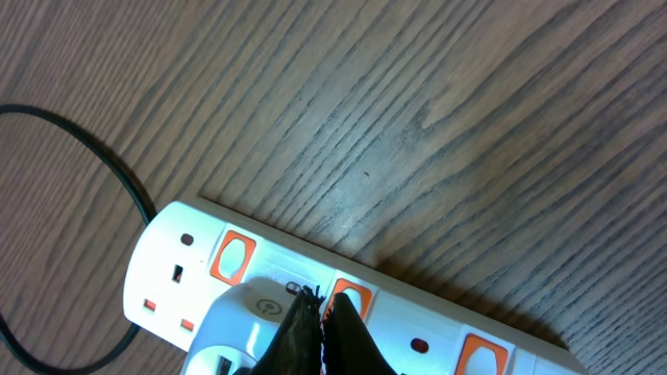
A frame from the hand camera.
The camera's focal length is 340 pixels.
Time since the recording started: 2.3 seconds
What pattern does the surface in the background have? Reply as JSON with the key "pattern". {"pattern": "wood grain"}
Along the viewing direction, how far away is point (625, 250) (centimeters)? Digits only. 13.6
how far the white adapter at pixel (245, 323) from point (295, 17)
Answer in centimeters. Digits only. 14.2
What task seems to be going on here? The gripper seems to be plugging in or unplugging something at a power strip.
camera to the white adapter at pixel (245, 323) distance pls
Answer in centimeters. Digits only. 11.7
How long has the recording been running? The recording has been running for 2.3 seconds.
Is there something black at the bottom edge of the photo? Yes, there is something black at the bottom edge.
